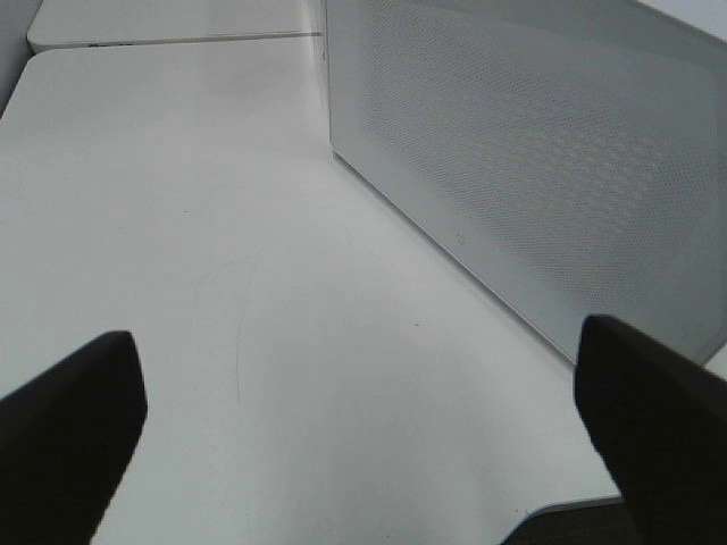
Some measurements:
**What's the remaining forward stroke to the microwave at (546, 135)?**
That'd be 22.3 centimeters.

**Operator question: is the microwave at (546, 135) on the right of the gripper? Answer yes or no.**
yes

